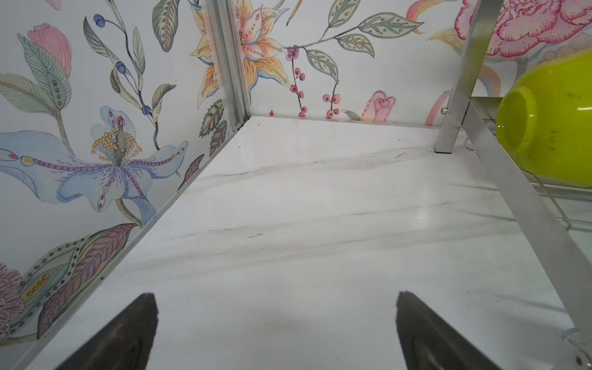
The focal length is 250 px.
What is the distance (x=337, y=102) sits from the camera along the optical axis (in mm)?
476

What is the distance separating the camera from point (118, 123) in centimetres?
28.8

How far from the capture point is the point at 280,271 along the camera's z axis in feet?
0.770

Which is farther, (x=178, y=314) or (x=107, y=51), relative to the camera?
(x=107, y=51)

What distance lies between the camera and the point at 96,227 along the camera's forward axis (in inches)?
11.19

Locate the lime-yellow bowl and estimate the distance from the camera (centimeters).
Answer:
(570, 116), 21.2 centimeters

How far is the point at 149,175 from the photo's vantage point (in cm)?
34.5

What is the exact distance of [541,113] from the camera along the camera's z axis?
224 mm

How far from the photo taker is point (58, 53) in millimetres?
218

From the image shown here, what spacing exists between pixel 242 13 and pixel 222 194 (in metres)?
0.318

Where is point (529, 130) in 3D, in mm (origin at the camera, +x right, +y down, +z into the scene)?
(202, -45, 232)

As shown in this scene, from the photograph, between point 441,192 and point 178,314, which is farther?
point 441,192

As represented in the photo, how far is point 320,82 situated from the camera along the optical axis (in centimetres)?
46.3

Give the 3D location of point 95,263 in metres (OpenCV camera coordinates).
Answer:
(-0.245, 0.088, 0.290)

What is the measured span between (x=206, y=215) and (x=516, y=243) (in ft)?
1.014

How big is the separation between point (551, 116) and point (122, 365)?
0.318m

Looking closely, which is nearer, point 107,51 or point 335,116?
point 107,51

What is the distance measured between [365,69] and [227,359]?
0.428m
